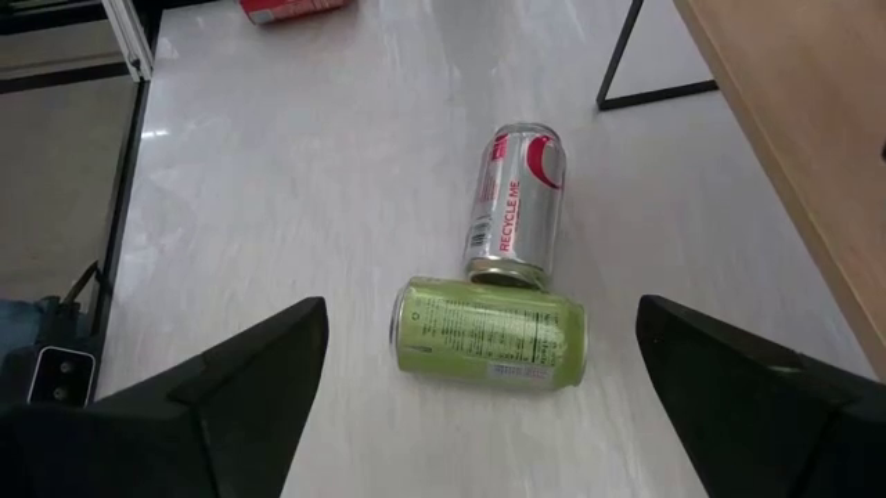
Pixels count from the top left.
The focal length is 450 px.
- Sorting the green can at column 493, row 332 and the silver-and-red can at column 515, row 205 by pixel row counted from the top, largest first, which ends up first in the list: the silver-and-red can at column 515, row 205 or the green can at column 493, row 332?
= the green can
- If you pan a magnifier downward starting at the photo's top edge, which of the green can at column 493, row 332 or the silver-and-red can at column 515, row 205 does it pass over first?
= the silver-and-red can
